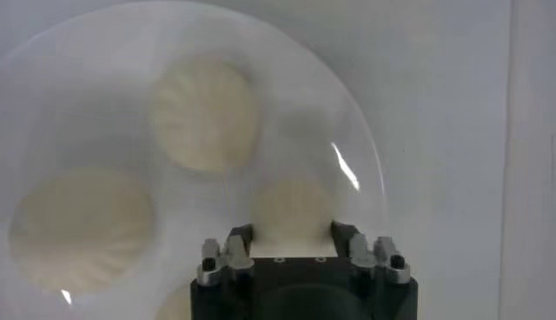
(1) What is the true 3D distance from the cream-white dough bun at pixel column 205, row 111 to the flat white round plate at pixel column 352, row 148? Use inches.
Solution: 5.0 in.
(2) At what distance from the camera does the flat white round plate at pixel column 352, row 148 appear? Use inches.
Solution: 9.9 in.
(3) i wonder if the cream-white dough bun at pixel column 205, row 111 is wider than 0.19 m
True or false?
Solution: False.
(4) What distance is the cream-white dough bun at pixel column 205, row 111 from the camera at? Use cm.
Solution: 22.4 cm.
